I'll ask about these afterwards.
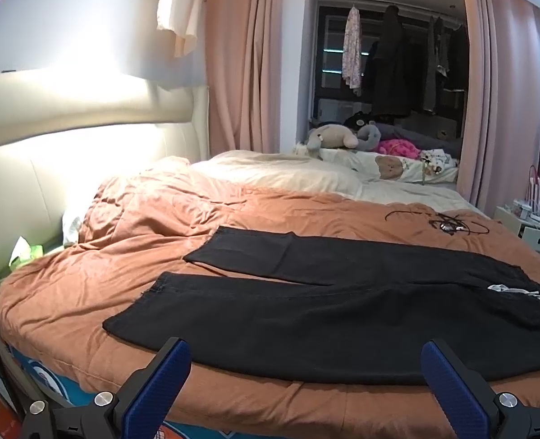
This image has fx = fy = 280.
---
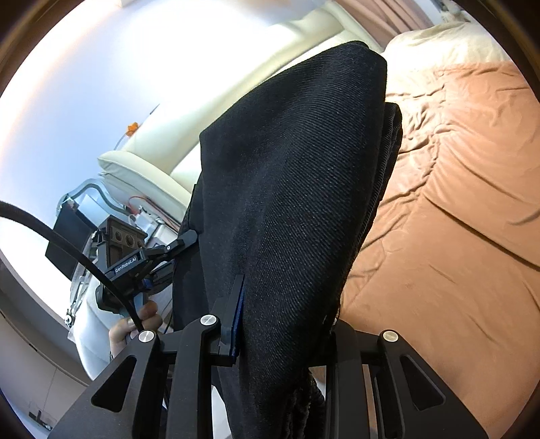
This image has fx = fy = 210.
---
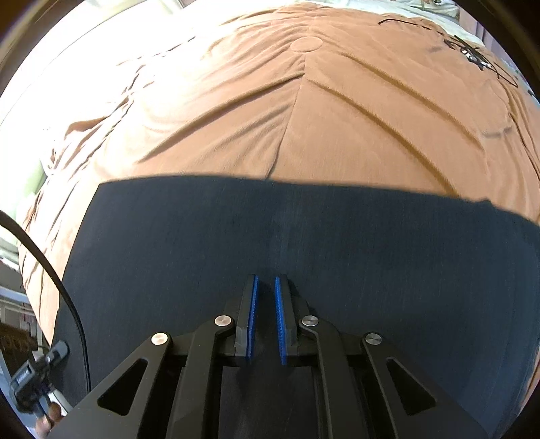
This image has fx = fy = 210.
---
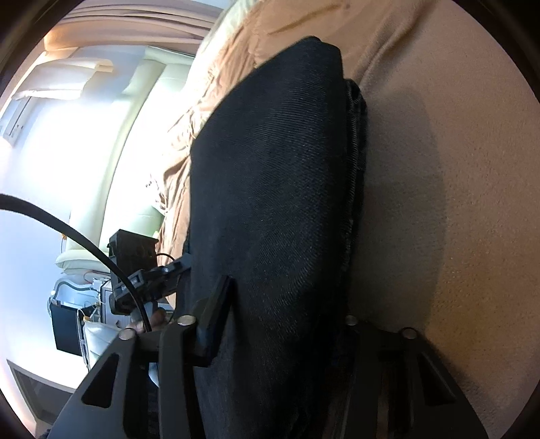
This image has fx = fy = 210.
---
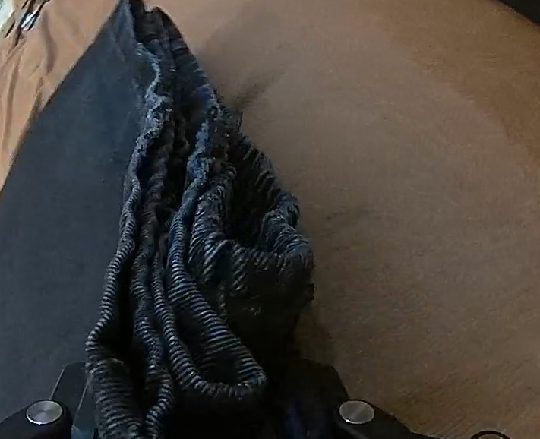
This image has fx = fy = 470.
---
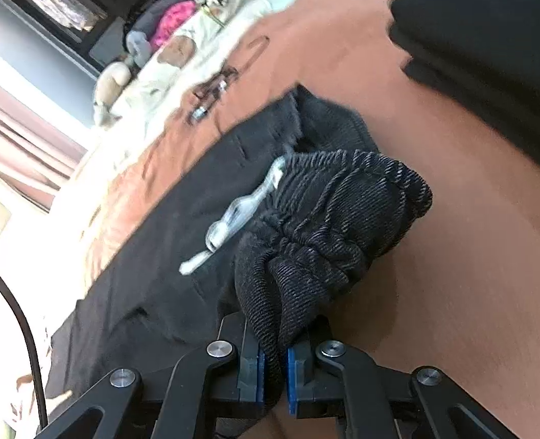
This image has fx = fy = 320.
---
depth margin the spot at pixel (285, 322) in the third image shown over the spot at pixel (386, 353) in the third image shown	2.5 centimeters.
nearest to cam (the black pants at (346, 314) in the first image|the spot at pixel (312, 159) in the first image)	The black pants at (346, 314) in the first image.
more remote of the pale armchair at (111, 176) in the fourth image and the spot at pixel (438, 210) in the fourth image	The pale armchair at (111, 176) in the fourth image.
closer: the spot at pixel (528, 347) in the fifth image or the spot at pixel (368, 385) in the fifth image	The spot at pixel (528, 347) in the fifth image.
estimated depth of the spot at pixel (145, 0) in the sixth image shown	145.1 centimeters.
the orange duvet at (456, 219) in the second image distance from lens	23.7 centimeters.
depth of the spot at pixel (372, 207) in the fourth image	11.7 centimeters.
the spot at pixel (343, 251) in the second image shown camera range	6.8 centimeters.
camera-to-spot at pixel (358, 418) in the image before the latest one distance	7.9 centimeters.
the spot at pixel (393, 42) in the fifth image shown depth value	20.5 centimeters.
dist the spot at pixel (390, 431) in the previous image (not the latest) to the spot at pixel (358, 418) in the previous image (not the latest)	0.6 centimeters.
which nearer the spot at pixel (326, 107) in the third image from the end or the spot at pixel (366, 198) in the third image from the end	The spot at pixel (326, 107) in the third image from the end.
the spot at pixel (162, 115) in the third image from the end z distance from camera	107.1 centimeters.
